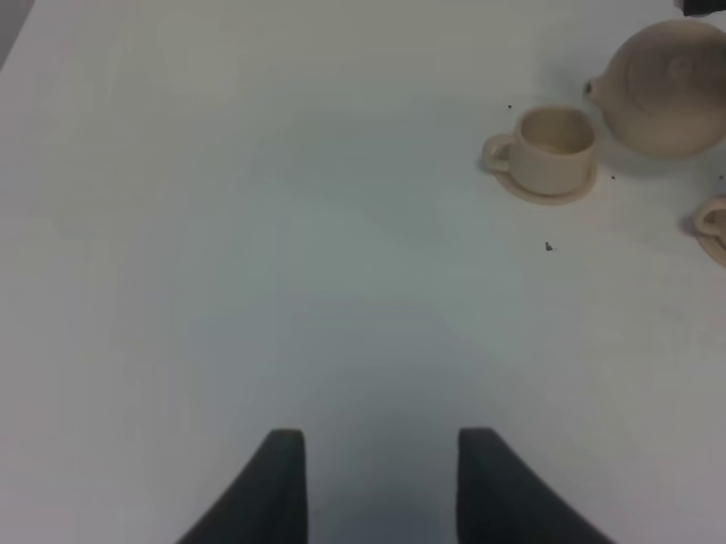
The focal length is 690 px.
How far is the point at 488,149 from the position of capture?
1.581 ft

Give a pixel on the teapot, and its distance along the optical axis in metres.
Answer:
(669, 85), 0.434 metres

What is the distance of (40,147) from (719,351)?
0.482m

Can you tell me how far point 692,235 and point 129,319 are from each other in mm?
369

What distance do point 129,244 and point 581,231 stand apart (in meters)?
0.302

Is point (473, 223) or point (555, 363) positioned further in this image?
point (473, 223)

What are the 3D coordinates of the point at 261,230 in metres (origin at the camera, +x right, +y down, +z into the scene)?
(-0.068, -0.026, 0.467)

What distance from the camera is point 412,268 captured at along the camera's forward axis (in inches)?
17.63

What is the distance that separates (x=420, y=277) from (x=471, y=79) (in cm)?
20.7

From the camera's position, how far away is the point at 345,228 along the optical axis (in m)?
0.468

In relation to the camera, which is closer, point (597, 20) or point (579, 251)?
point (579, 251)

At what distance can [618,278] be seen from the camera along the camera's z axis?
0.442m

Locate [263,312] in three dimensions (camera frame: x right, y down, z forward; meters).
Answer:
(-0.061, 0.027, 0.429)

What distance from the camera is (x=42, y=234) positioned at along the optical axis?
1.537ft

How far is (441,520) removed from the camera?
1.153 feet

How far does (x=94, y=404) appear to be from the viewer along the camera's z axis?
0.395 meters

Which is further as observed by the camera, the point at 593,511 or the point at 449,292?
the point at 449,292

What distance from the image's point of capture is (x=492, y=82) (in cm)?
56.3
